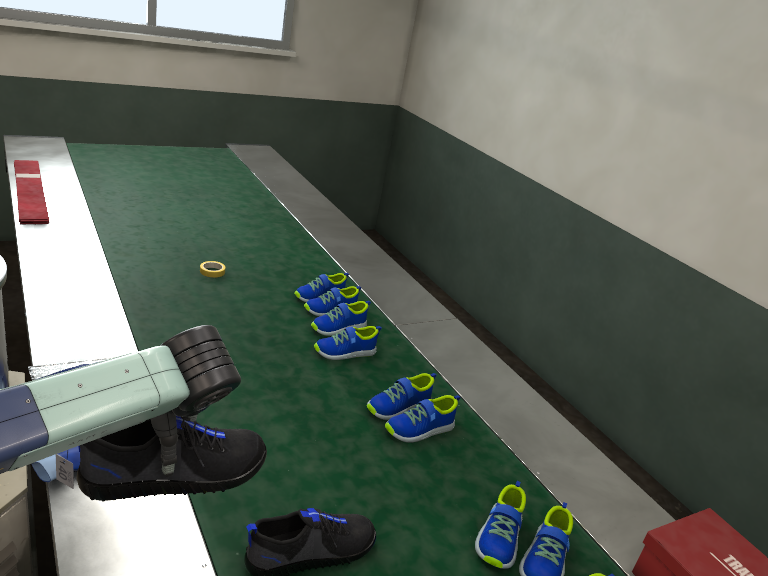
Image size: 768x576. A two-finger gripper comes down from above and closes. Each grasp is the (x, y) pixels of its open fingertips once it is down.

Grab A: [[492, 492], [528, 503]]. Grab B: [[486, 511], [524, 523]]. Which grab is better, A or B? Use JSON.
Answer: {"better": "B", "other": "off_balance"}

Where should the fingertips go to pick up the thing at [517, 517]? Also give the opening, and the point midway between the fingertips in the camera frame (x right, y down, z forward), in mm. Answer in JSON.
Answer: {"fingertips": [[485, 515], [525, 527]], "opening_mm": 83, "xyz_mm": [245, 473, 1345]}

